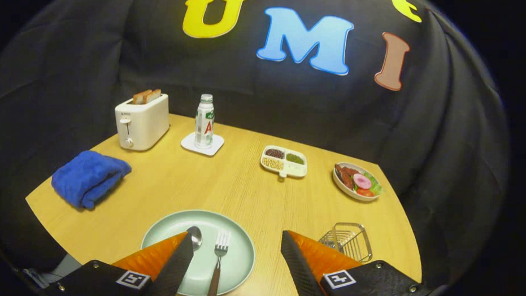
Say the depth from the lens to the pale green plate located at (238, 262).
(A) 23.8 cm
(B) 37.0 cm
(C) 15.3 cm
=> (A)
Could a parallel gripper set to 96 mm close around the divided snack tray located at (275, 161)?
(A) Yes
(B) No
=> (B)
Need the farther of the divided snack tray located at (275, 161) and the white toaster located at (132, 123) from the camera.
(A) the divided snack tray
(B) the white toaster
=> (A)
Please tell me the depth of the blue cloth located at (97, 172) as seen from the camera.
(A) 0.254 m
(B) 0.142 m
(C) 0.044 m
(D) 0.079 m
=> (A)
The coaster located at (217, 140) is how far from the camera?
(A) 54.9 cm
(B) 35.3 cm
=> (A)
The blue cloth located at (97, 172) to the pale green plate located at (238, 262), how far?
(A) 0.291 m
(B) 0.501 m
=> (A)
